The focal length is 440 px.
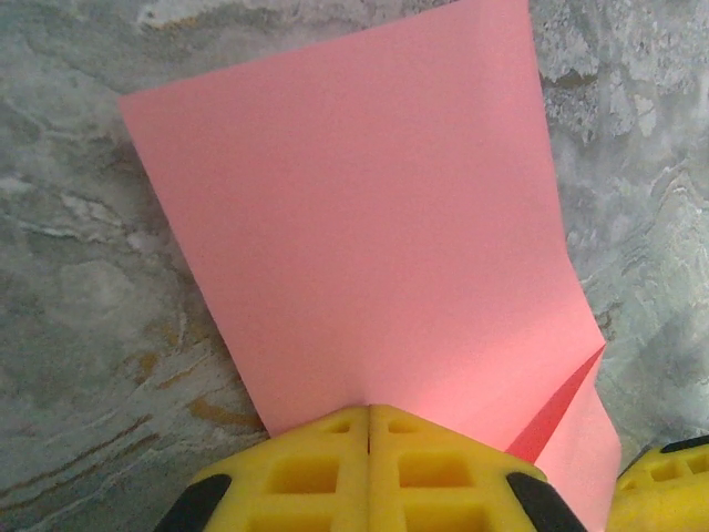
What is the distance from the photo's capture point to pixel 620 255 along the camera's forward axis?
0.15 metres

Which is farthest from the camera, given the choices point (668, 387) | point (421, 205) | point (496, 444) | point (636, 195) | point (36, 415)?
point (668, 387)

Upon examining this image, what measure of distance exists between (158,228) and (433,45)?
66 millimetres

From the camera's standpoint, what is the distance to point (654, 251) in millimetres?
161

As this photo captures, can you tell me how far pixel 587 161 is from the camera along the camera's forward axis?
129mm

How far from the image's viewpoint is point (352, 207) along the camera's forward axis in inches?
3.30

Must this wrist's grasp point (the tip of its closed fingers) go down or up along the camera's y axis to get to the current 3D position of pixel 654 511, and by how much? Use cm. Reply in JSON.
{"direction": "down", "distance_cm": 5.5}

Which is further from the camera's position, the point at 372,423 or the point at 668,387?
the point at 668,387

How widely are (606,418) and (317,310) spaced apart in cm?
13.2

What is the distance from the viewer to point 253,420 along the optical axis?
0.08 metres

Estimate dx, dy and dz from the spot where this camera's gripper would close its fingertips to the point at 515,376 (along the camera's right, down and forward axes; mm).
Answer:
(42, -5, 27)

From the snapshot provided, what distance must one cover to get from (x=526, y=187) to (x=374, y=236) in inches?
1.97

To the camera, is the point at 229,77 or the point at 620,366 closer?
the point at 229,77

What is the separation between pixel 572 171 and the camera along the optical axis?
0.12 metres

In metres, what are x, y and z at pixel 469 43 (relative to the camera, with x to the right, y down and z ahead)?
(0.024, -0.049, 0.095)

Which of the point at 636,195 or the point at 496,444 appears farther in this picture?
the point at 636,195

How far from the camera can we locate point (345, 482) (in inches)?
2.41

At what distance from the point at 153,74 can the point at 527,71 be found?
87 mm

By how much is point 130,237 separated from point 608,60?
138 mm

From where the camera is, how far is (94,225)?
0.205 feet

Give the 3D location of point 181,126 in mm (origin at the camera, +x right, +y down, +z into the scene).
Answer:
(-27, -21, 65)

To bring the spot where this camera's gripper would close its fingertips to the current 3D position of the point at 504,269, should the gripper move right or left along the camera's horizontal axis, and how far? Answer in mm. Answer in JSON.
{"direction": "right", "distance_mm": 36}

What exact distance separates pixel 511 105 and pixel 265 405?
89 millimetres

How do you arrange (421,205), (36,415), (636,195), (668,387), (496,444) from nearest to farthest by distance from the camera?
(36,415)
(421,205)
(496,444)
(636,195)
(668,387)

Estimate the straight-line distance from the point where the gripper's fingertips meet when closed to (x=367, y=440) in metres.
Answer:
0.02

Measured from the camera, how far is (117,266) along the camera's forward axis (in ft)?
0.21

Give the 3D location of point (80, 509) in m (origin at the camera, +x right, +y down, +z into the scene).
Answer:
(-0.043, 0.037, 0.066)
